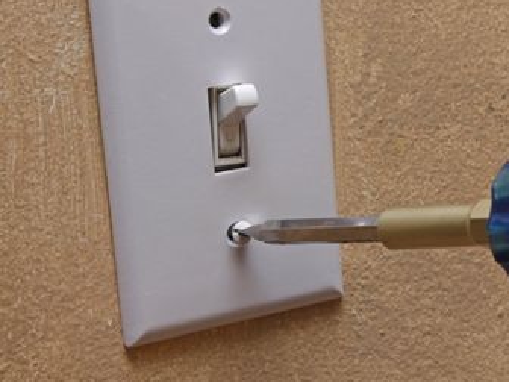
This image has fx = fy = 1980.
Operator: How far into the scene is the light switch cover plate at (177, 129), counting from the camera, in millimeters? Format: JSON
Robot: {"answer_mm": 552}
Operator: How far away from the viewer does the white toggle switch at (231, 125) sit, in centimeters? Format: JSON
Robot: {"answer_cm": 56.0}
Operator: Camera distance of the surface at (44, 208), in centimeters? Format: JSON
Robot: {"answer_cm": 53.7}
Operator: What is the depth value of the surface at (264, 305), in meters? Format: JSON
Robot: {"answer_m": 0.579}
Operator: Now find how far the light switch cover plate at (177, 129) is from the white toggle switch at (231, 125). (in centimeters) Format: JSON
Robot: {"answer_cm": 1.6}
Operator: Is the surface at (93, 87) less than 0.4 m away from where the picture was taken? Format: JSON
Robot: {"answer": false}
